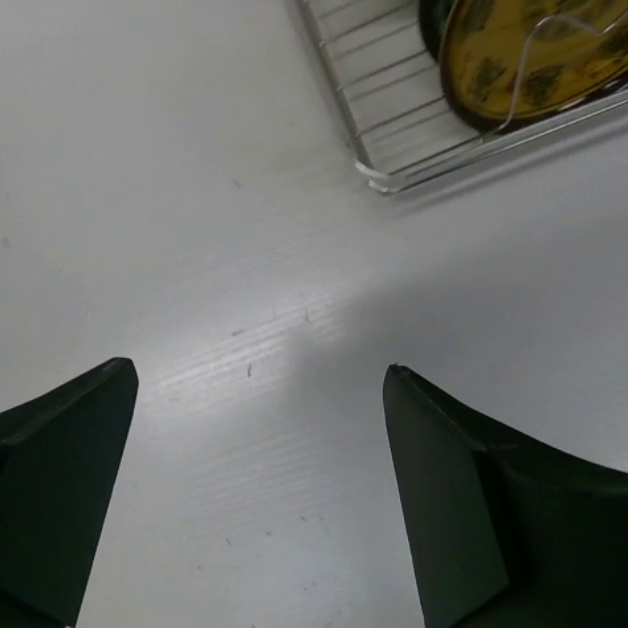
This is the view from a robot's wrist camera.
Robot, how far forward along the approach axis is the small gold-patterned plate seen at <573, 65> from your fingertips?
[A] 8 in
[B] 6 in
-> A
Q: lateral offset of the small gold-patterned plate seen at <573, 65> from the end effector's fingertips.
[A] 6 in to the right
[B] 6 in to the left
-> A
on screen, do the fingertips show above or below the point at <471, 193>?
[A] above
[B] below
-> B
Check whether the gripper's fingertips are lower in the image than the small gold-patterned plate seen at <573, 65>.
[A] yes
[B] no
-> A
